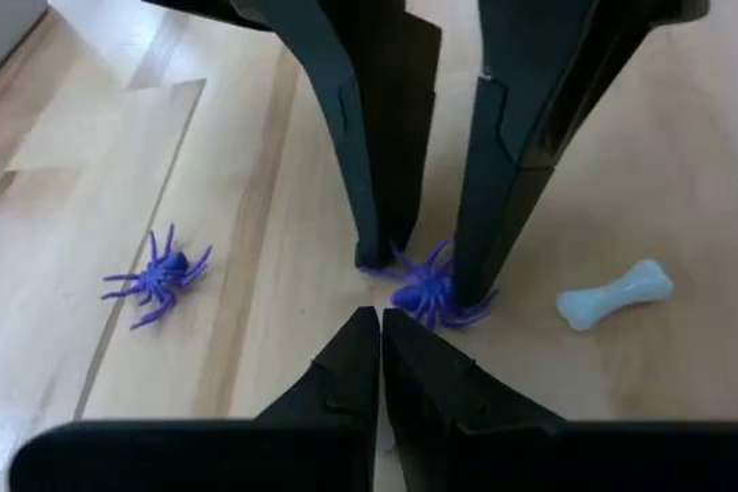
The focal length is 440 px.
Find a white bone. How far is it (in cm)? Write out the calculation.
Position in the image: (645, 286)
Endpoints: (564, 316), (666, 274)
Size in pixels = sqrt((666 - 564)^2 + (316 - 274)^2) = 110 px
True size: about 2.5 cm
Distance = focal length * true size / size in pixels = 440 * 2.5 / 110 = 10.0 cm
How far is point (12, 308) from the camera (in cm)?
14.6
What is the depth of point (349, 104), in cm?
10.6
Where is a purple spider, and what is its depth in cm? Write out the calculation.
Position in the image: (424, 298)
Endpoints: (392, 245), (470, 323)
Size in pixels = sqrt((470 - 392)^2 + (323 - 245)^2) = 110 px
True size: about 2.9 cm
Distance = focal length * true size / size in pixels = 440 * 2.9 / 110 = 11.6 cm
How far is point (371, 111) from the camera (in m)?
0.107
